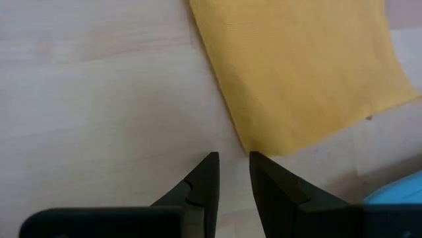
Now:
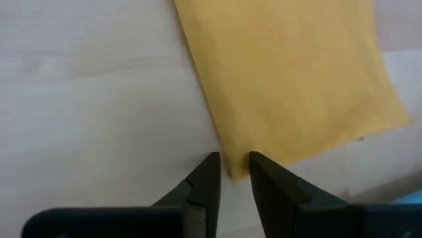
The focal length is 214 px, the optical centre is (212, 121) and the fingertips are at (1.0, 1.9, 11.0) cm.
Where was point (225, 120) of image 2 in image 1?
[238, 100]
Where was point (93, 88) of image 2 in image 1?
[103, 71]
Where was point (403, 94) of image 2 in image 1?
[410, 73]
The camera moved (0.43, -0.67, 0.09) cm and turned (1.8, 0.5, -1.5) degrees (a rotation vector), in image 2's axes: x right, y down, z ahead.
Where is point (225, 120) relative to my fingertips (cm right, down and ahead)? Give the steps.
Same point in image 1: (238, 100)
Lens distortion: small
Without the rotation = (238, 100) rotated by (-1.8, -0.5, 1.5) degrees = (236, 107)
Shift in y = 107 − 120 = -13 px
Pixels from centre = 107 − 121 = -14 px
Depth = (focal length × move down − pixels from centre × move ahead) / shift = (214 × (-0.67) − (-14) × 0.09) / (-13) = (-143.38 − (-1.26)) / (-13) = -142.12 / (-13) = 10.9 cm
Right of the camera = (x − centre x) × depth / focal length = (225 − 212) × 10.9 / 214 = 0.7 cm
Down from the camera = (y − centre y) × depth / focal length = (120 − 121) × 10.9 / 214 = -0.1 cm
Offset = (right, down, depth) − fingertips = (0.7, -0.1, 10.9) − (1.0, 1.9, 11.0) = (-0.3, -2.0, -0.1) cm
Between the fingers? no
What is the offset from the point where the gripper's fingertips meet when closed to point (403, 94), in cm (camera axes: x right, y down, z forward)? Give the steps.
Same point in image 1: (410, 73)
Lens distortion: small
Without the rotation = (410, 73) rotated by (-1.8, -0.5, 1.5) degrees = (406, 85)
Shift in y = 85 − 94 = -9 px, too small to triangulate
Estimated depth ≈ 16.5 cm
Right of the camera ≈ 14.9 cm
Down from the camera ≈ -2.1 cm
Offset = (right, down, depth) − fingertips = (14.9, -2.1, 16.5) − (1.0, 1.9, 11.0) = (13.9, -4.0, 5.5) cm
Between the fingers? no
